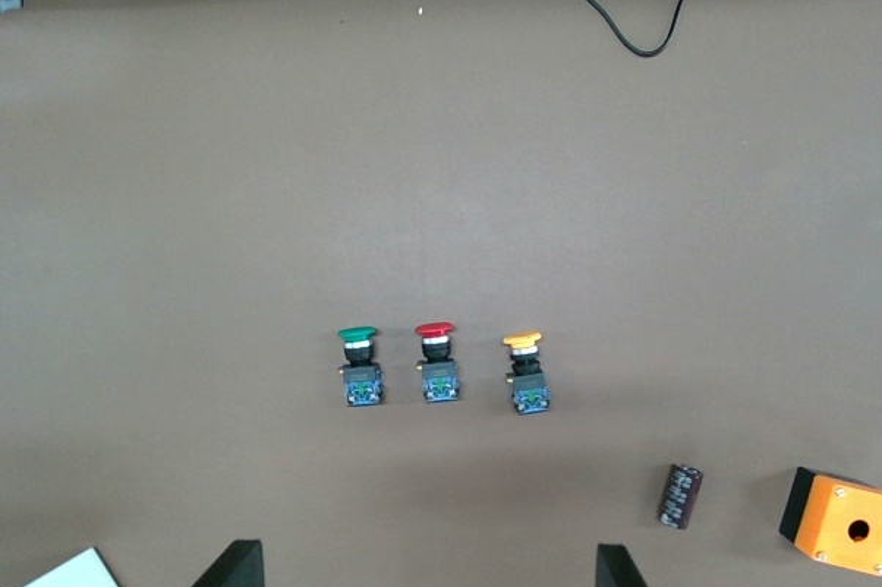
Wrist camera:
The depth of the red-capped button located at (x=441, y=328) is 56.2 cm.
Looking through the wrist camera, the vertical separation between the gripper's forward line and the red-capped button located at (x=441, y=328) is 3.6 cm up.
